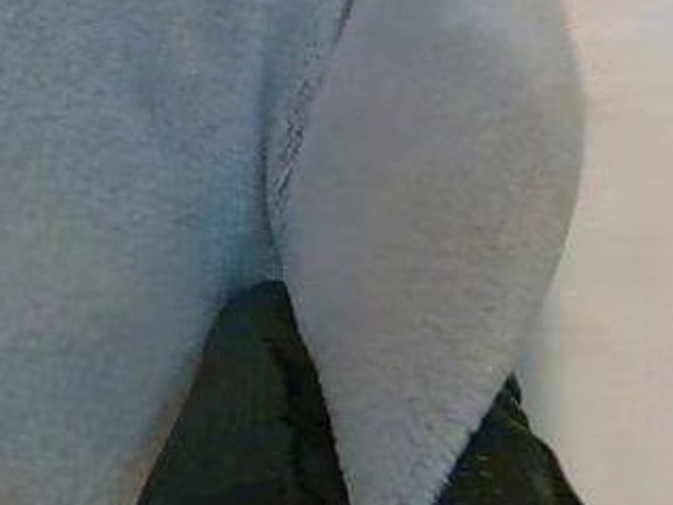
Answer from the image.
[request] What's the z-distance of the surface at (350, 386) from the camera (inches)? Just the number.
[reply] 2.7
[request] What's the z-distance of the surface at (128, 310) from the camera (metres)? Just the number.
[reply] 0.085
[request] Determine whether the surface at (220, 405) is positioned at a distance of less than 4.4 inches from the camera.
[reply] Yes
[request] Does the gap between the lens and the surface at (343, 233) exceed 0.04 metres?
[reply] Yes
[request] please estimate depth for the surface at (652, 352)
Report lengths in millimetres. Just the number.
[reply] 277
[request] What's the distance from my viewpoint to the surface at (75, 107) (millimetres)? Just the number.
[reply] 88
